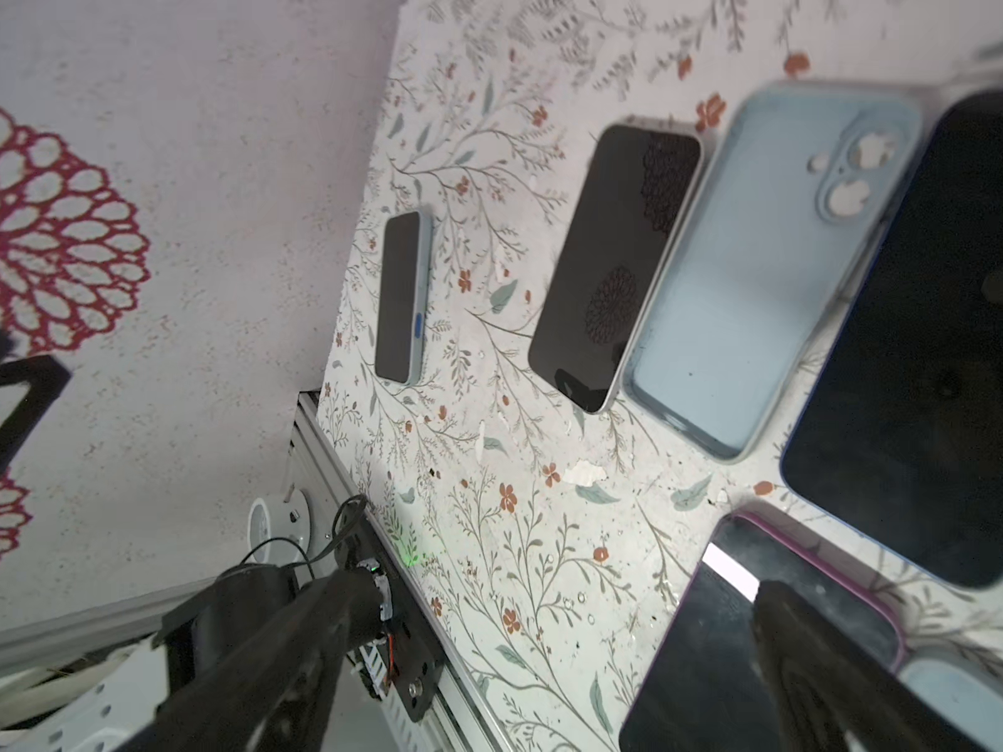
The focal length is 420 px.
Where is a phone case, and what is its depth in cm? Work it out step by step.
Location: (773, 239)
Edges: (688, 216), (837, 291)
Span in the image = sqrt((837 - 688)^2 + (291 - 216)^2) = 167 px
Real span ≈ 7.7 cm
Distance = focal length * real span / span in the image = 420 * 7.7 / 167 = 19.4 cm
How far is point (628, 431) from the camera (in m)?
0.237
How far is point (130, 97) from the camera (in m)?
0.388
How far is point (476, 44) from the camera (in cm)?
35.1
